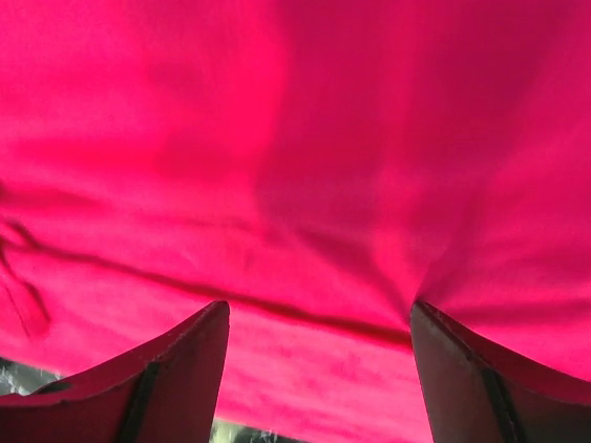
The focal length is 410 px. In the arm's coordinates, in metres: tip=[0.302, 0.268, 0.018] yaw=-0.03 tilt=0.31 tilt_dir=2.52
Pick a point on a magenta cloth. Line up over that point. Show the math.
Magenta cloth: pixel (317, 165)
Going straight down, the gripper lands at: (323, 296)
Gap right in the picture ≈ -0.001 m
Gap up in the picture ≈ 0.054 m
Picture right, in the arm's axes = (cos(yaw), sin(yaw)) = (cos(-0.03), sin(-0.03)) = (1.000, -0.030)
Picture up, in the arm's axes = (-sin(yaw), cos(yaw)) = (0.030, 1.000)
Move = gap right × picture right + gap up × picture up = -0.001 × (1.000, -0.030) + 0.054 × (0.030, 1.000) = (0.001, 0.054) m
Target = tip + move = (0.302, 0.268) + (0.001, 0.054) = (0.303, 0.322) m
Distance to move = √(0.001² + 0.054²) = 0.054 m
Lined up before moving (within 0.02 m)? 0.054 ≥ 0.02, so no
